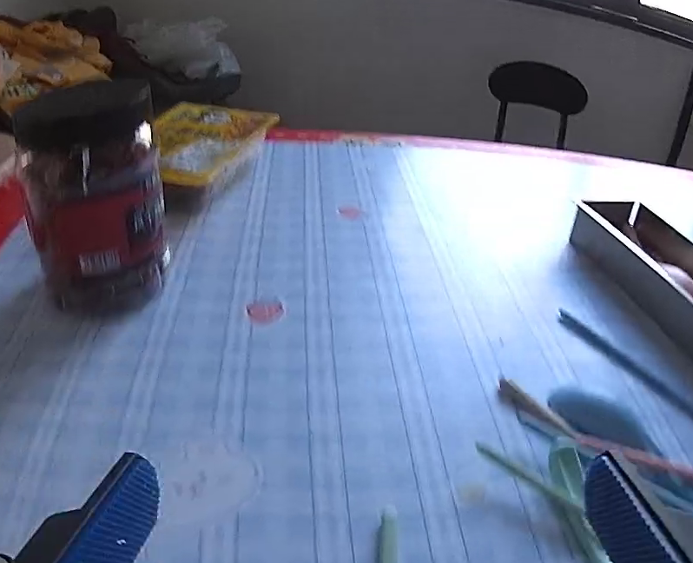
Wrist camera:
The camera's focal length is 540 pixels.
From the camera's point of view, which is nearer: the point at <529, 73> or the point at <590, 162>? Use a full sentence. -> The nearer to the camera, of the point at <529, 73> and the point at <590, 162>, is the point at <590, 162>.
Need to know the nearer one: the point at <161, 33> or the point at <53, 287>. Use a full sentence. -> Between the point at <161, 33> and the point at <53, 287>, the one that comes first in depth is the point at <53, 287>.
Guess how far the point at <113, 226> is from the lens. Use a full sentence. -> The picture puts the point at <113, 226> at a depth of 30.8cm.
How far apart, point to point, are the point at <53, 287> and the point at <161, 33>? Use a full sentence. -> The real-world distance between the point at <53, 287> and the point at <161, 33> is approximately 88.4cm.
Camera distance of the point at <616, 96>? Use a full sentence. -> The z-distance from the camera to the point at <616, 96> is 137.0cm.
